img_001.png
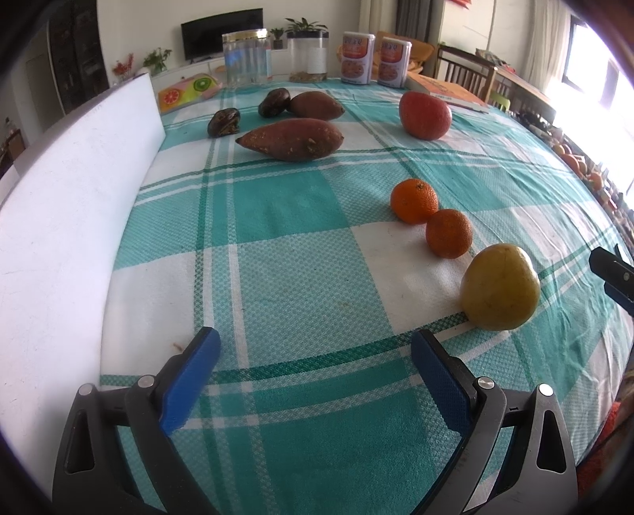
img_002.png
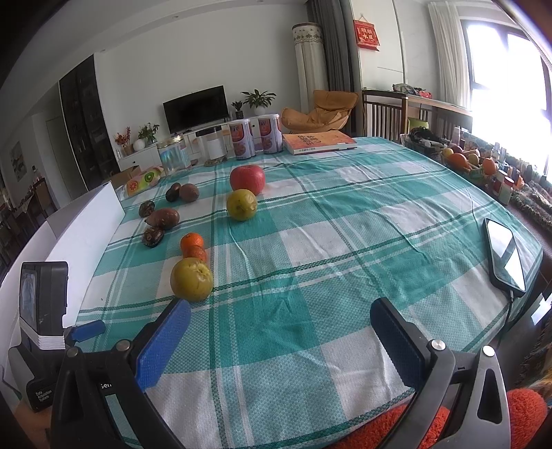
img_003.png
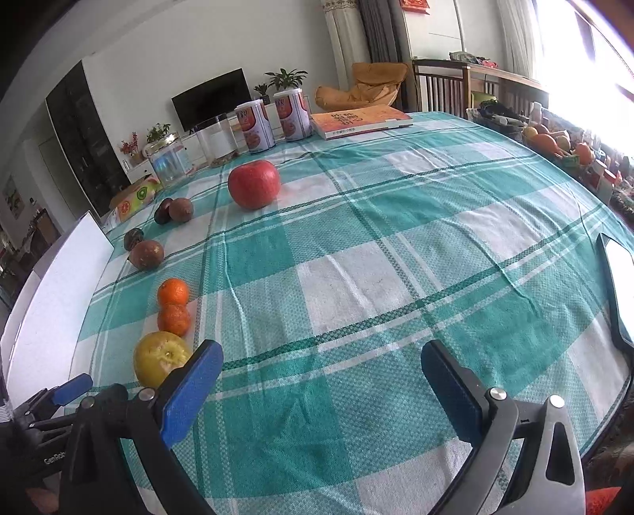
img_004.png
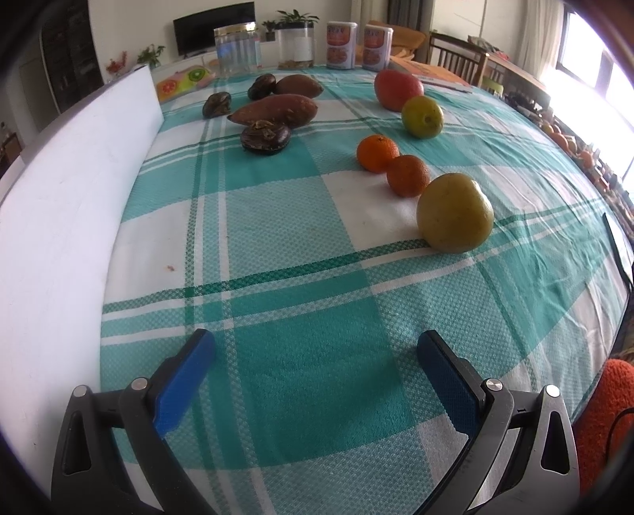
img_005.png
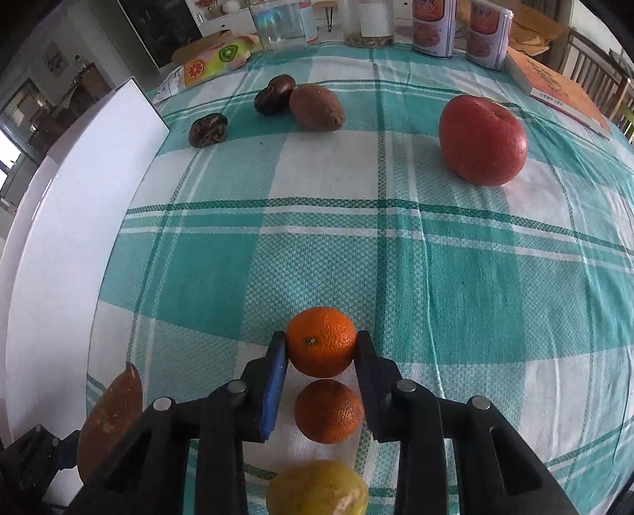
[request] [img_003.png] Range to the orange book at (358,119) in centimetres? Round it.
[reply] 46 cm
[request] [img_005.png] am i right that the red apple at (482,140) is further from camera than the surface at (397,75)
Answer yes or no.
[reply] No
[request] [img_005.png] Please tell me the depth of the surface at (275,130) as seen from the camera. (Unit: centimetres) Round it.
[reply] 21 cm
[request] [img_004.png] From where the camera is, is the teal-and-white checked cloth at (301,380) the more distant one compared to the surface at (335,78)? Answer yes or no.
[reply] No
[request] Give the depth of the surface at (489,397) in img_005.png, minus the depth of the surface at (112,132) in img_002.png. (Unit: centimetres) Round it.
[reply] -197 cm
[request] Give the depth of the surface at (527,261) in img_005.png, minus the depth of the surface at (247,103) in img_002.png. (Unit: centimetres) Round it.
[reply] -234 cm
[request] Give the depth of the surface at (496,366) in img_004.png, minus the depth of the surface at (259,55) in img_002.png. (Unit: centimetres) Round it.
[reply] -201 cm
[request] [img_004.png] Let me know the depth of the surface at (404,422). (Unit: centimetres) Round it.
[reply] 9 cm
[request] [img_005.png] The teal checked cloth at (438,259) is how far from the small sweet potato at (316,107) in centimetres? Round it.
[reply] 15 cm
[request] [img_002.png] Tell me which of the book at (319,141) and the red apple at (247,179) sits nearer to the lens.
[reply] The red apple
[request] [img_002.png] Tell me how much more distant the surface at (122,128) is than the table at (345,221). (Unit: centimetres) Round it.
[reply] 186 cm
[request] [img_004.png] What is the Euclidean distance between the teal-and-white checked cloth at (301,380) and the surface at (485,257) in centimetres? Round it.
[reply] 14 cm
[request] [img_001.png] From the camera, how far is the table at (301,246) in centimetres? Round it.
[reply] 15 cm
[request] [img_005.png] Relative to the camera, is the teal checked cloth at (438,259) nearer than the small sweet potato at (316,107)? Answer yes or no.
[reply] Yes
